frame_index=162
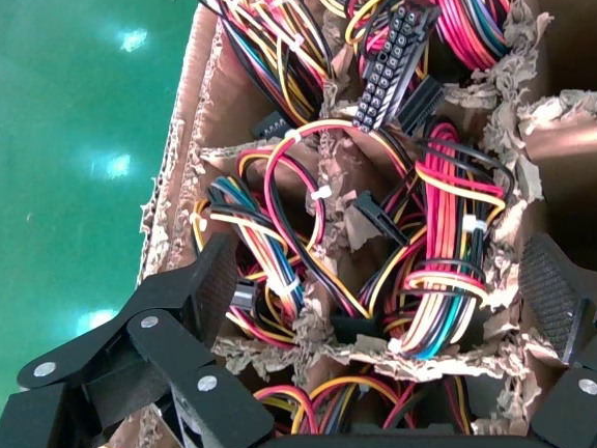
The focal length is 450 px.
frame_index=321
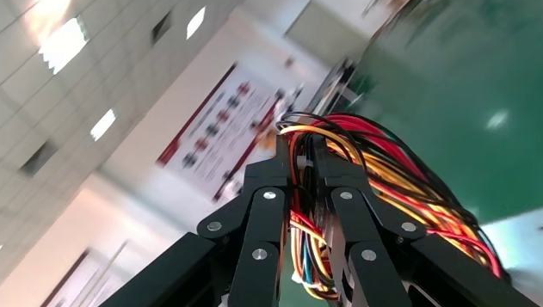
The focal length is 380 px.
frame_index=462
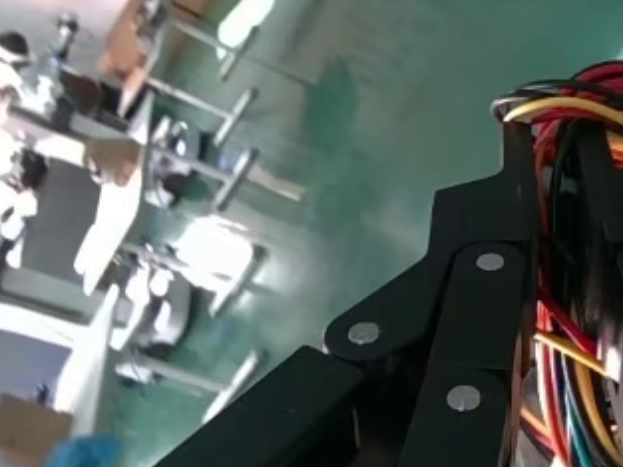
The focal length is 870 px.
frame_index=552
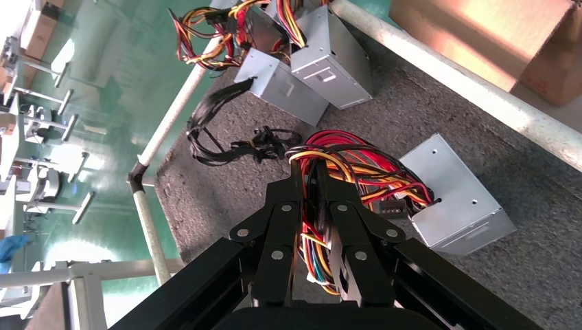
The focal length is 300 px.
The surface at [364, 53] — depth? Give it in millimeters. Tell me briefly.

The surface at [364, 53] sits 517 mm from the camera.

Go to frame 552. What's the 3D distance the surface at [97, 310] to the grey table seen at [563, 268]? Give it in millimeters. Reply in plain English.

Straight-line distance, the surface at [97, 310] to the grey table seen at [563, 268]: 754 mm.

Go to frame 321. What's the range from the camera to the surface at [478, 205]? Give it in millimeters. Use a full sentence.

By my estimate, the surface at [478, 205] is 2201 mm from the camera.

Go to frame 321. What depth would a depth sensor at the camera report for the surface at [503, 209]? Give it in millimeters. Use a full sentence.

The surface at [503, 209] lies at roughly 2012 mm from the camera.

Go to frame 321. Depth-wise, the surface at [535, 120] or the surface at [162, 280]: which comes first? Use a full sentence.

Of the surface at [535, 120] and the surface at [162, 280], the camera is closer to the surface at [162, 280].

